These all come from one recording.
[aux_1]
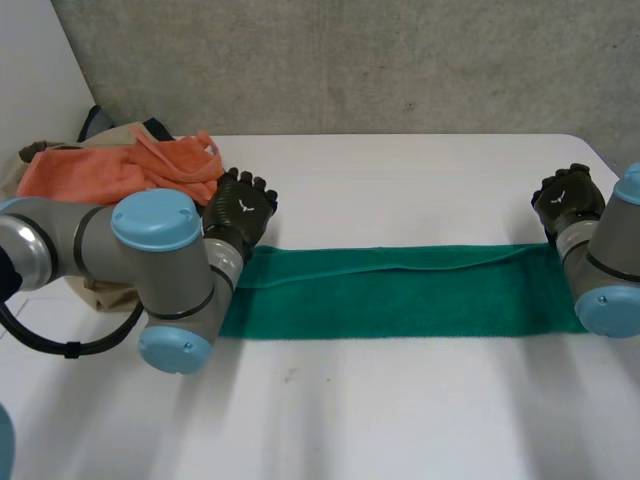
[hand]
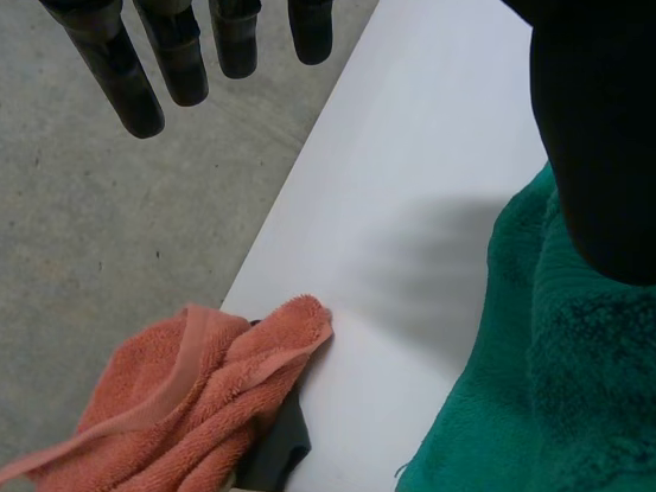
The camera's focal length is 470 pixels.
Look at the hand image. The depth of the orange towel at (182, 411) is 28.0 cm.
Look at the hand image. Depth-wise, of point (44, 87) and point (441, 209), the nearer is point (441, 209).
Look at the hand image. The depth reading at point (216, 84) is 57.0 cm.
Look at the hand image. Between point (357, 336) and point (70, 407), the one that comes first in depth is point (357, 336).
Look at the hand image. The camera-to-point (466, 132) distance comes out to 28.5 cm.
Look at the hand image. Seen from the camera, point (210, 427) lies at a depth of 28.0 cm.
